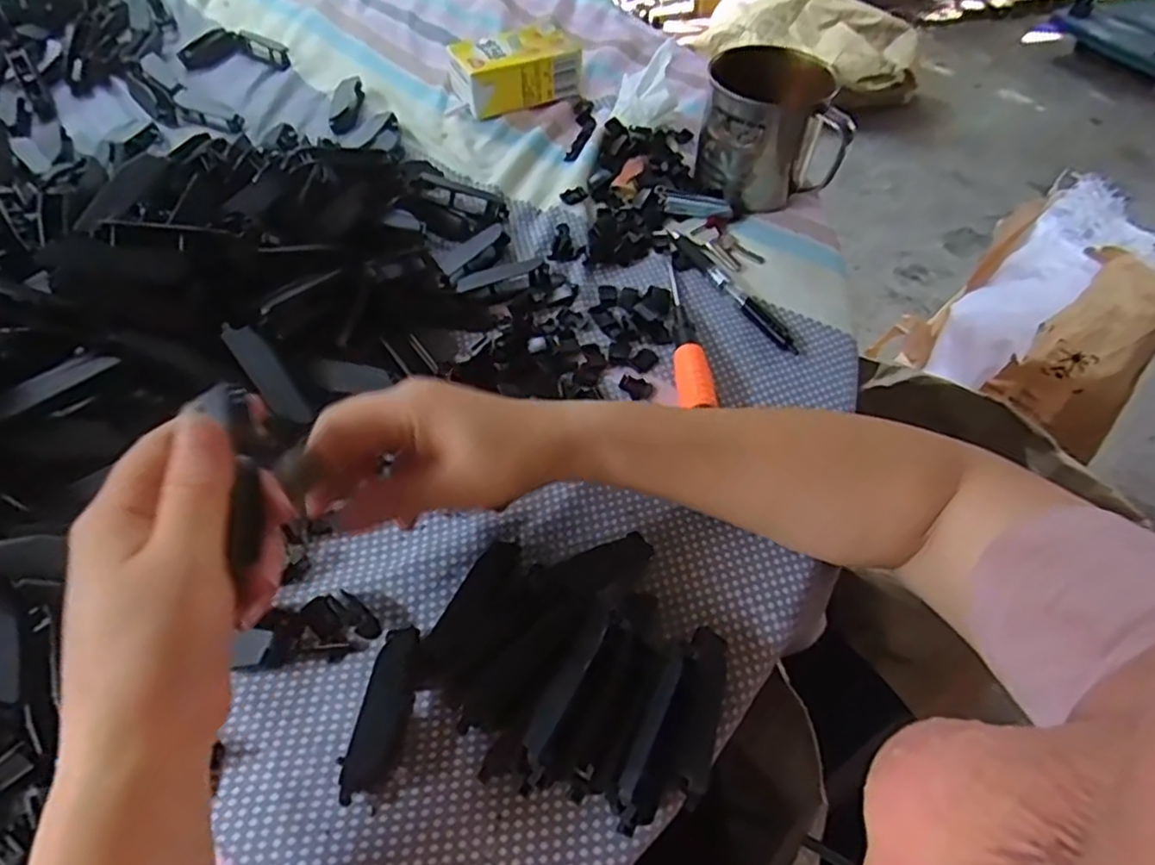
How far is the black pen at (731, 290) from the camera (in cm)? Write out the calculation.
Edge pixels: (666, 229), (797, 351)
True size parallel to the image plane: about 12.5 cm
Apparent size = sqrt((797 - 666)^2 + (351 - 229)^2) = 179 px
Focal length: about 690 px
Depth = focal length * true size / apparent size = 690 * 12.5 / 179 = 48.2 cm
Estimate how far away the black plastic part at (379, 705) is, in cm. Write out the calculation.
Edge pixels: (411, 626), (350, 804)
True size parallel to the image plane: about 8.4 cm
Apparent size = sqrt((411 - 350)^2 + (804 - 626)^2) = 188 px
Depth = focal length * true size / apparent size = 690 * 8.4 / 188 = 30.8 cm
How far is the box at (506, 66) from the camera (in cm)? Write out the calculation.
Edge pixels: (451, 84), (582, 55)
True size parallel to the image plane: about 12.1 cm
Apparent size = sqrt((582 - 451)^2 + (84 - 55)^2) = 134 px
Depth = focal length * true size / apparent size = 690 * 12.1 / 134 = 62.3 cm
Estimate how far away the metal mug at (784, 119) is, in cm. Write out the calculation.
Edge pixels: (772, 45), (772, 212)
True size parallel to the image plane: about 12.6 cm
Apparent size = 212 - 45 = 167 px
Depth = focal length * true size / apparent size = 690 * 12.6 / 167 = 52.1 cm
